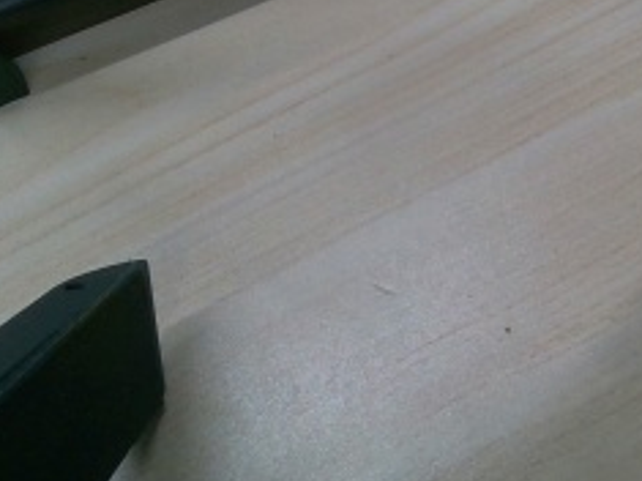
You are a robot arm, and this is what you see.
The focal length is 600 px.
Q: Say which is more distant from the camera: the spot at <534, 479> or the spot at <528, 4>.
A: The spot at <528, 4>
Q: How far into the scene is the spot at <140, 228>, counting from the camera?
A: 5.9 in
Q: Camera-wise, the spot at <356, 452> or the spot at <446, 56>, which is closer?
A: The spot at <356, 452>
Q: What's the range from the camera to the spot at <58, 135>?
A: 6.4 in
